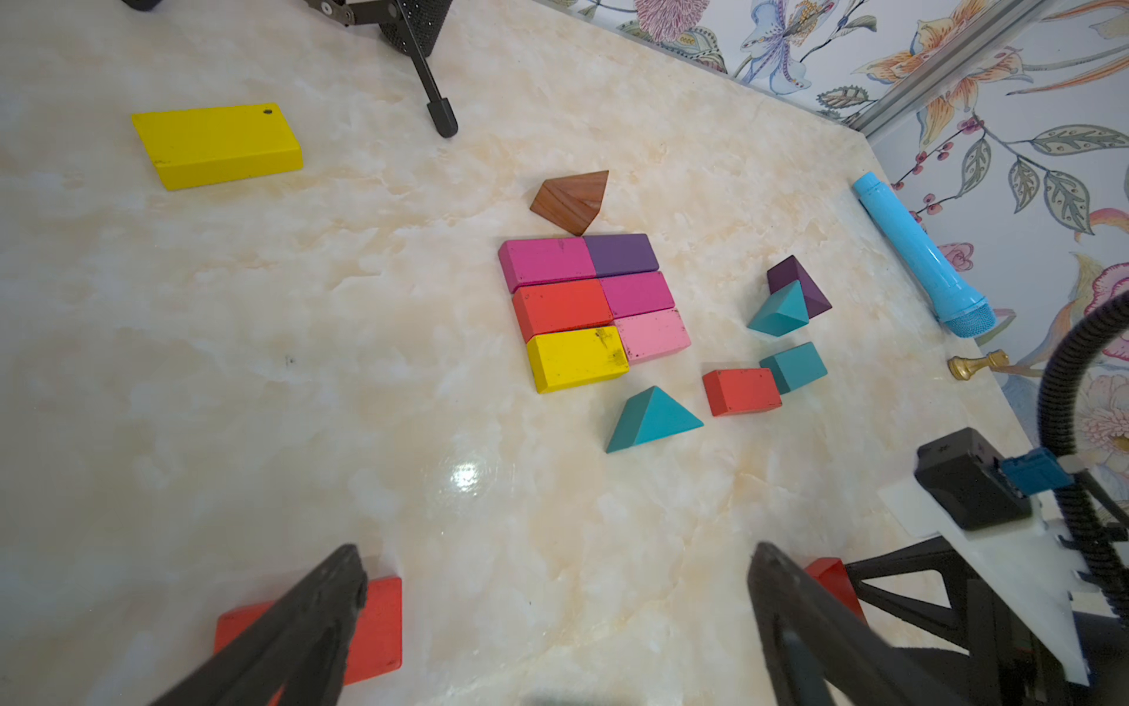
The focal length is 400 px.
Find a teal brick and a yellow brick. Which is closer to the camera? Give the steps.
Teal brick: at (782, 315), depth ≈ 32.4 cm
Yellow brick: at (209, 145), depth ≈ 19.0 cm
Compare the depths: 19.0 < 32.4
Closer: yellow brick
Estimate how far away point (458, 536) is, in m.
0.189
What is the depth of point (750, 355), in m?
0.330
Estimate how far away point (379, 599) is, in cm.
15.7
